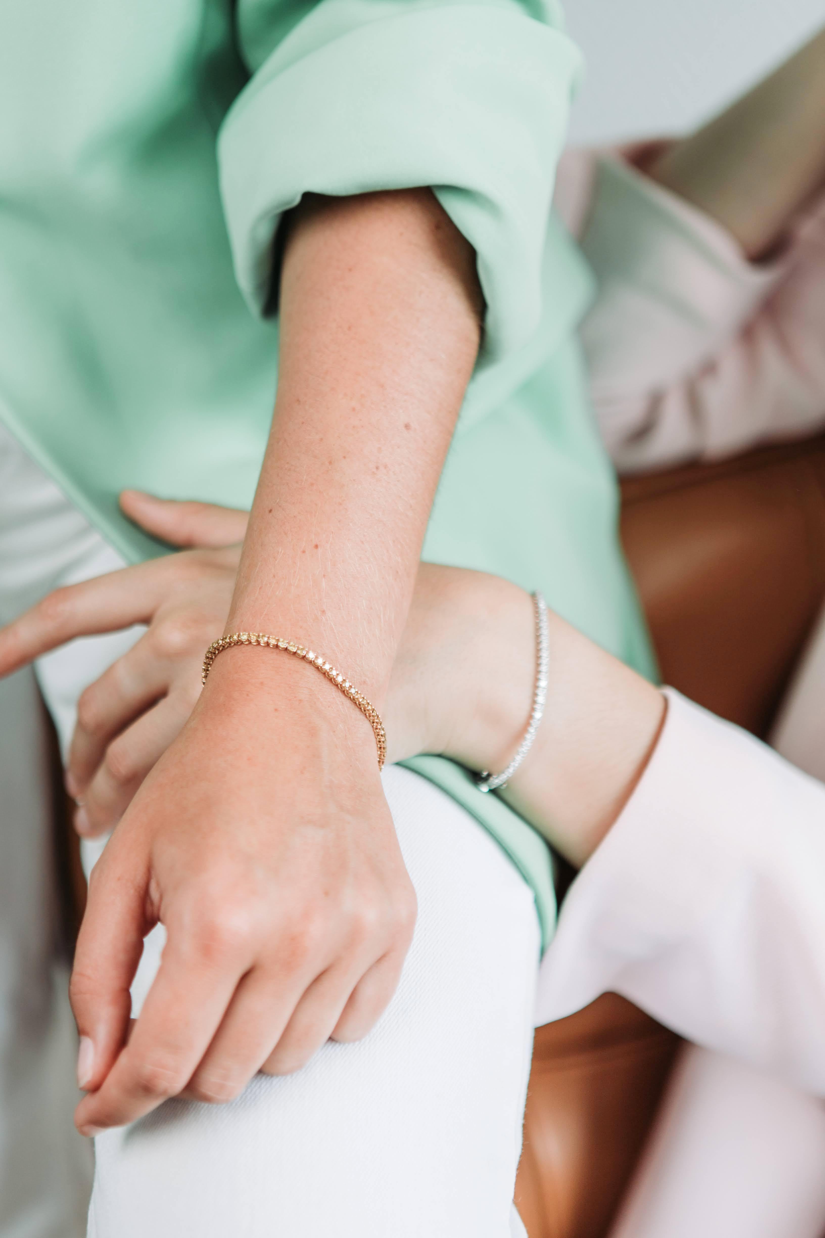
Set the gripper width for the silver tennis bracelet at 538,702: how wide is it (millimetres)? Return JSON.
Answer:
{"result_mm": 4}
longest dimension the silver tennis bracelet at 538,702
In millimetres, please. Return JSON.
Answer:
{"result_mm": 62}
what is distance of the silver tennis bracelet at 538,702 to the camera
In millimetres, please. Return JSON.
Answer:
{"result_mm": 356}
